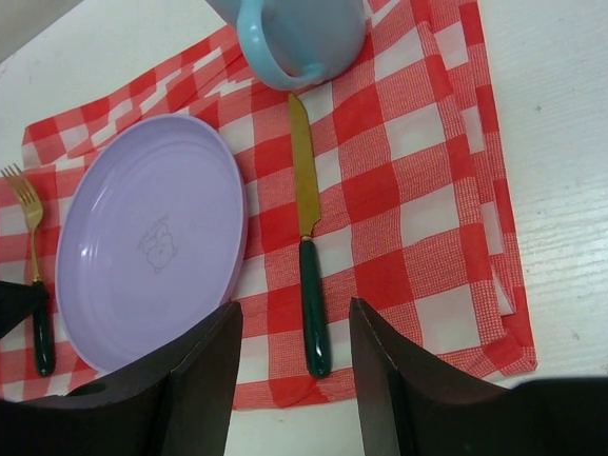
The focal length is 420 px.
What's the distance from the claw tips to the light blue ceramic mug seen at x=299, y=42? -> 0.165m
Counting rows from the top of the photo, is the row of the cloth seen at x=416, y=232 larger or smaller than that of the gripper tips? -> Smaller
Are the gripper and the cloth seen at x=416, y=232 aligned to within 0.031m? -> No
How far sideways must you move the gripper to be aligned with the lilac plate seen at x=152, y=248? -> Left by 0.119m
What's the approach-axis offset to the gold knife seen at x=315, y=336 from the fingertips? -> 0.034m
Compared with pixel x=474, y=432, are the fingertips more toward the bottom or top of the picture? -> Top
